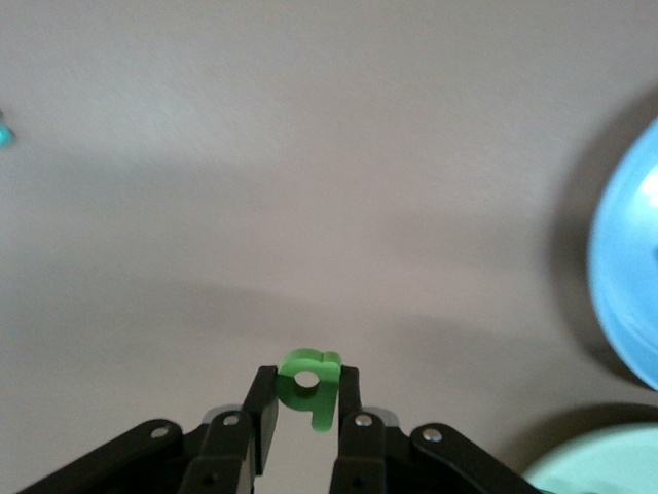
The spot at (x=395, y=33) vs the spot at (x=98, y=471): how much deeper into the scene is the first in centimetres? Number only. 13.4
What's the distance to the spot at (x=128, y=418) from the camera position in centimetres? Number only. 28.8
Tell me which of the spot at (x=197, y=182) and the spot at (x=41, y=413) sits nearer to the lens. spot at (x=197, y=182)
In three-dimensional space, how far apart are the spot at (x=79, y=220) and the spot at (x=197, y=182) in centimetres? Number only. 8.6
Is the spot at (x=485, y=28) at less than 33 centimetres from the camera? Yes
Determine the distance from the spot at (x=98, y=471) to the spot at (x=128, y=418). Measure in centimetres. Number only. 22.7
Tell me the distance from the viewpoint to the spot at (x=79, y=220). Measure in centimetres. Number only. 26.2
